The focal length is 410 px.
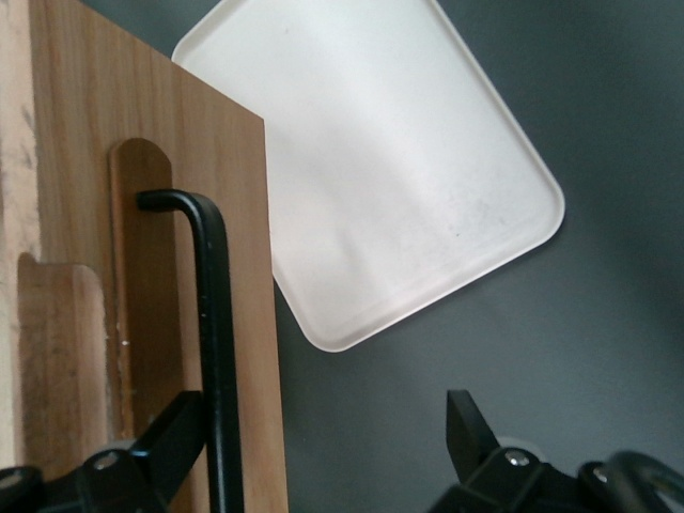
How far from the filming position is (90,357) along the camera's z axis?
0.13 m

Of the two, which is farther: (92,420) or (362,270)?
(362,270)

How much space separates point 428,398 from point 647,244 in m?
0.23

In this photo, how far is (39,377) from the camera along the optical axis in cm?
11.9

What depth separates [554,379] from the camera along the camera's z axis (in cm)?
35.6

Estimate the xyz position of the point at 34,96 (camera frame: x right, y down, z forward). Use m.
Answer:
(-0.095, -0.049, 0.124)

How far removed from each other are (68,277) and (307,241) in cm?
29.9

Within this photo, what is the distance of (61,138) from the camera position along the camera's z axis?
13.0 centimetres

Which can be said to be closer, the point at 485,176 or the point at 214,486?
the point at 214,486

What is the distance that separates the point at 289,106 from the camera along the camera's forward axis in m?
0.43

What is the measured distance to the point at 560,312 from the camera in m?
0.35

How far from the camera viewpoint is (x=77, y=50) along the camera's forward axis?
13.9cm

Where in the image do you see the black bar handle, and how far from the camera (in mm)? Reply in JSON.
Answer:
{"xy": [214, 353], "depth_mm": 139}

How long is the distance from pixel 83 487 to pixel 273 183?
37.0 cm

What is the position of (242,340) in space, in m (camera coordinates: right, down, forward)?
(-0.052, 0.042, 0.205)

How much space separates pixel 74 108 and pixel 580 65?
367 millimetres

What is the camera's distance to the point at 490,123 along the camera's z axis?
1.194 feet

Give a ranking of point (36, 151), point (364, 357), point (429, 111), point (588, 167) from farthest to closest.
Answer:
point (364, 357) > point (429, 111) > point (588, 167) > point (36, 151)
